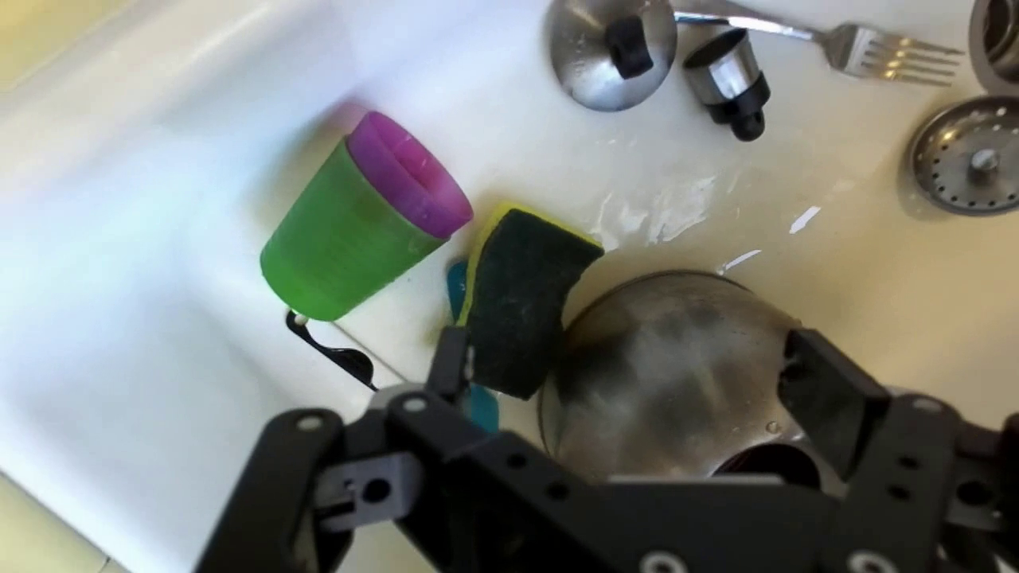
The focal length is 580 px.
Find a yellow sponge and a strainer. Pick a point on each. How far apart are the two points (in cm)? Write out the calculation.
Yellow sponge: pixel (521, 295), depth ≈ 35.9 cm
Strainer: pixel (967, 155), depth ≈ 38.0 cm
Offset across the image ≈ 30.4 cm
Depth offset = 38.0 − 35.9 = 2.1 cm
Total distance = √(offset across the image² + depth offset²) = √(30.4² + 2.1²) = 30.5 cm
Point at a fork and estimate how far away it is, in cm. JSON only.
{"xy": [884, 54], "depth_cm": 36.7}
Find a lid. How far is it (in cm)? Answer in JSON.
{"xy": [613, 67], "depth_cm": 32.7}
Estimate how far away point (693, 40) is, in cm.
34.3
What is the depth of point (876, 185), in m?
0.400
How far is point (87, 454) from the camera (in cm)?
23.0
